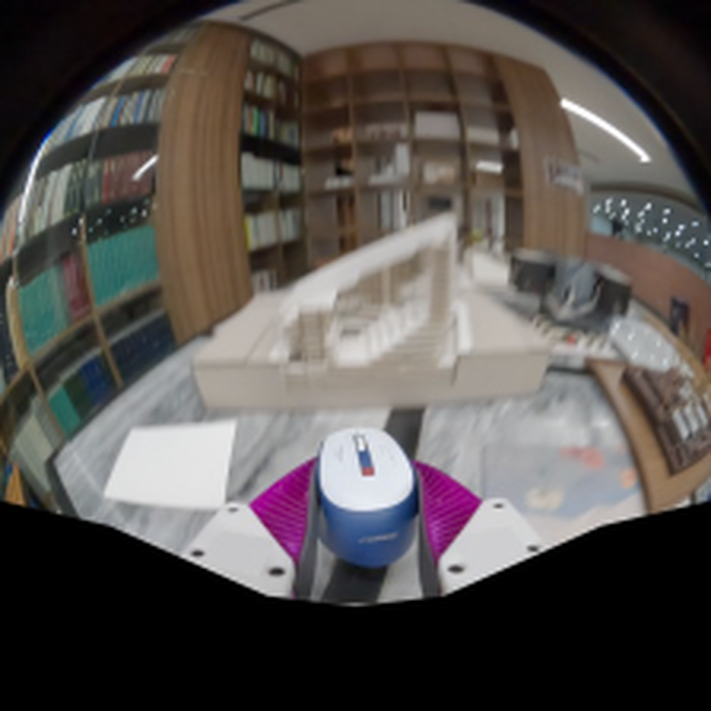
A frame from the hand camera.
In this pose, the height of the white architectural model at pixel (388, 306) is 23.7 cm.
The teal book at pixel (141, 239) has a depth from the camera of 106.0 cm.
